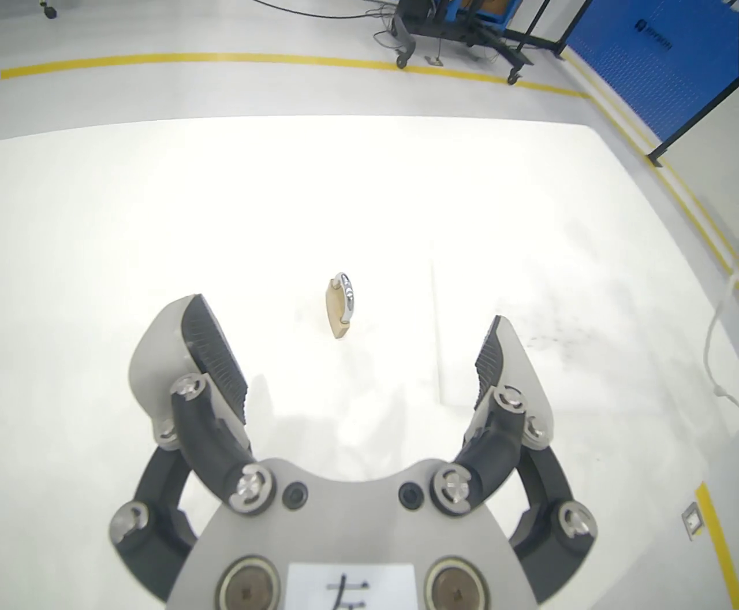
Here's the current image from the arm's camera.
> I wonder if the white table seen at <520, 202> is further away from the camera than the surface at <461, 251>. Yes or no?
Yes.
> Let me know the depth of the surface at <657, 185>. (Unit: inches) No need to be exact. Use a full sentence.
The estimated depth of the surface at <657, 185> from the camera is 80in.
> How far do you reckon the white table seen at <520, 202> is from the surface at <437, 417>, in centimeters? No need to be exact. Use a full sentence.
A straight line from the white table seen at <520, 202> to the surface at <437, 417> would be 32cm long.
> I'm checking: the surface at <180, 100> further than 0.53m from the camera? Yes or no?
Yes.
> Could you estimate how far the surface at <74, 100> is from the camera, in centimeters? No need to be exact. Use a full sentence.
The distance between the lens and the surface at <74, 100> is 114cm.
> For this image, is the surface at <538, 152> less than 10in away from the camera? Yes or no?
No.
